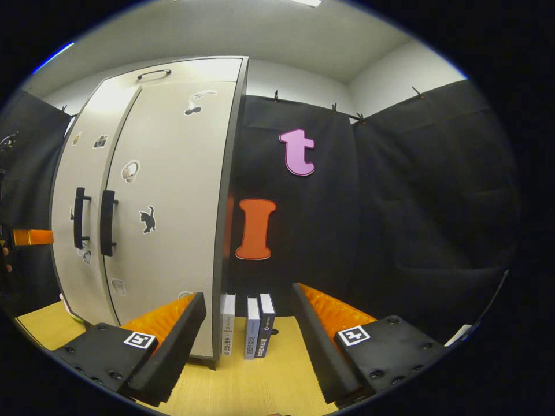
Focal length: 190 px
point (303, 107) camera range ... 40.1 inches.
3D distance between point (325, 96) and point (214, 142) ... 73.0 inches.
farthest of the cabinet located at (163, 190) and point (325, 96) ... Point (325, 96).
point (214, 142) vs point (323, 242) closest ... Point (214, 142).
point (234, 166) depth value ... 15.5 inches.
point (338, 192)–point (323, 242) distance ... 12.6 inches.
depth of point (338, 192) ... 39.2 inches.
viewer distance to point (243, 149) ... 34.7 inches.
